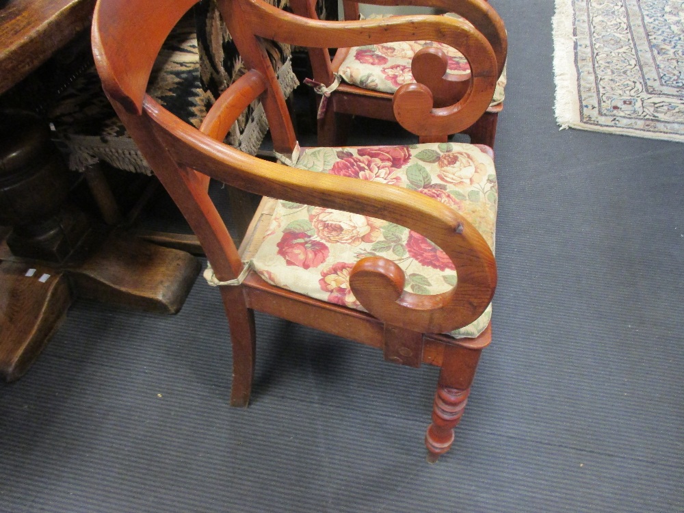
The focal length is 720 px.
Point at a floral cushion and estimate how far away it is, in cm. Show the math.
Location: (356, 237)
Edge pixels: (254, 266), (496, 182)
Apparent size = √((496 - 254)² + (266 - 182)²) = 256 px
True size ≈ 47.0 cm
Distance = focal length · true size / apparent size = 720 · 47.0 / 256 = 132.2 cm
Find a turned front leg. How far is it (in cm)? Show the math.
Location: (450, 399)
Edge pixels: (432, 462), (464, 348)
Apparent size = √((464 - 432)² + (462 - 348)²) = 118 px
True size ≈ 21.6 cm
Distance = focal length · true size / apparent size = 720 · 21.6 / 118 = 131.8 cm
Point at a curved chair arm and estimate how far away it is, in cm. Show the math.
Location: (364, 202)
Edge pixels: (143, 107), (490, 298)
Apparent size = √((490 - 143)² + (298 - 107)²) = 396 px
True size ≈ 59.1 cm
Distance = focal length · true size / apparent size = 720 · 59.1 / 396 = 107.5 cm
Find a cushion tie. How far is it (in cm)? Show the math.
Location: (232, 282)
Edge pixels: (204, 278), (248, 272)
Apparent size = √((248 - 204)² + (278 - 272)²) = 44 px
True size ≈ 8.0 cm
Distance = focal length · true size / apparent size = 720 · 8.0 / 44 = 130.9 cm
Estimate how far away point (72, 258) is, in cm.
181.4
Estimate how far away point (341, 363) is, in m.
1.692
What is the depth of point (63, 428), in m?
1.591
